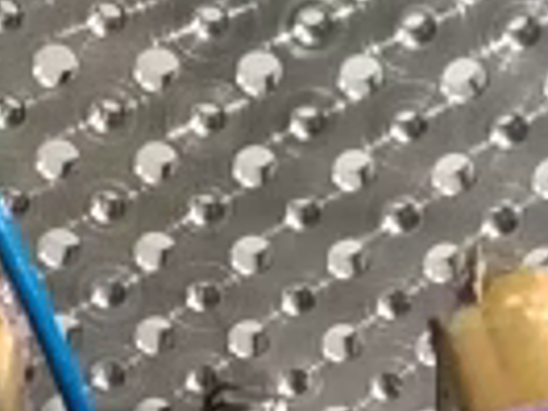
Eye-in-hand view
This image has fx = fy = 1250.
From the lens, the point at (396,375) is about 27.2 cm away.
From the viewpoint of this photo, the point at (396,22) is 23.9 cm away.
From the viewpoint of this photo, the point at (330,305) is 26.4 cm away.
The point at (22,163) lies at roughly 24.9 cm from the camera.
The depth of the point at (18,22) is 23.9 cm.
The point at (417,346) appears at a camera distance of 26.9 cm.
